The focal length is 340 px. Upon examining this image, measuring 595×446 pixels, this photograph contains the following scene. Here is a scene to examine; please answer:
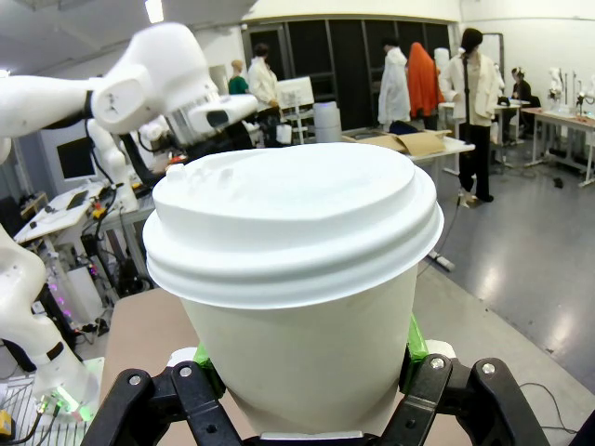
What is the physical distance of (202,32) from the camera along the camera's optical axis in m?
5.243

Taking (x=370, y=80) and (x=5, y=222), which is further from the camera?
(x=370, y=80)

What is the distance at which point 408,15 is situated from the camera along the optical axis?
562.2 centimetres

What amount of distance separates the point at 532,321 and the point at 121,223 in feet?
8.559

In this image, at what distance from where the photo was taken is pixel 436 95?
414.5cm

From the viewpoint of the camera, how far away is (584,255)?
6.708 ft

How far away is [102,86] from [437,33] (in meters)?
7.658

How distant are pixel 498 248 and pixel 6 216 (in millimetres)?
3852

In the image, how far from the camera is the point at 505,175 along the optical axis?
3.764m

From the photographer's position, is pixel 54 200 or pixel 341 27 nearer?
pixel 54 200

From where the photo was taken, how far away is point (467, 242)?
2.515 metres

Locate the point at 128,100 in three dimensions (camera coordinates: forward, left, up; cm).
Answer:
(36.3, 20.8, 16.1)

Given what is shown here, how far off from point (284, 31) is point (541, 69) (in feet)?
14.953

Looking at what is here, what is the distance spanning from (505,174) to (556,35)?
275.2 cm

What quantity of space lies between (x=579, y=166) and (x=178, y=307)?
5005 millimetres

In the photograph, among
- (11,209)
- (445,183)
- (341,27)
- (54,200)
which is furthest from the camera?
(341,27)

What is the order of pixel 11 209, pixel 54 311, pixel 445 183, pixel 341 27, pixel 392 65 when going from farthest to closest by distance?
pixel 341 27 > pixel 445 183 > pixel 392 65 > pixel 11 209 > pixel 54 311

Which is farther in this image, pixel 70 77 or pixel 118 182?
pixel 70 77

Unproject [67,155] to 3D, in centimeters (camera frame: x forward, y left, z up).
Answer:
(248.7, 204.6, 66.8)

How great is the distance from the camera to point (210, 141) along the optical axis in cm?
43.1

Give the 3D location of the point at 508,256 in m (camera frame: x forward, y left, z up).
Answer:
(2.256, -1.616, -0.201)

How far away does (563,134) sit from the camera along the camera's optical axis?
12.908 feet

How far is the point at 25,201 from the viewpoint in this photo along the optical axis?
368.4 centimetres
